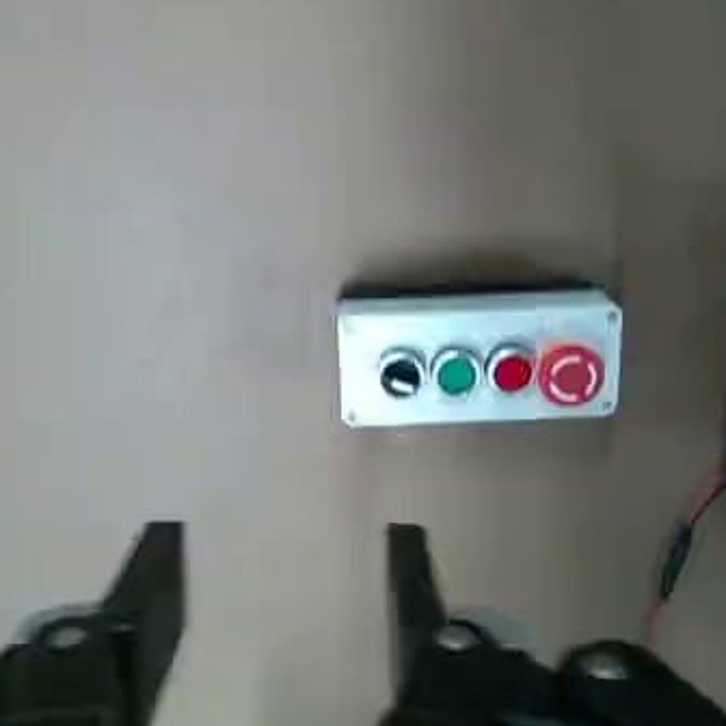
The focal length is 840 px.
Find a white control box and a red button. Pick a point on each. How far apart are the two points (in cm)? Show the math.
White control box: pixel (517, 355), depth ≈ 49.6 cm
Red button: pixel (571, 368), depth ≈ 48.7 cm
Gap in the image plane ≈ 3.1 cm
Depth gap = 49.6 - 48.7 = 0.9 cm
Distance = √(gap in the image plane² + depth gap²) = √(3.1² + 0.9²) = 3.2 cm
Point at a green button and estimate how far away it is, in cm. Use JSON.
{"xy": [454, 377], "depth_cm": 49.7}
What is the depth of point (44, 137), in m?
0.54
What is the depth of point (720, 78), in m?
0.53
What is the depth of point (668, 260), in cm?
55.7
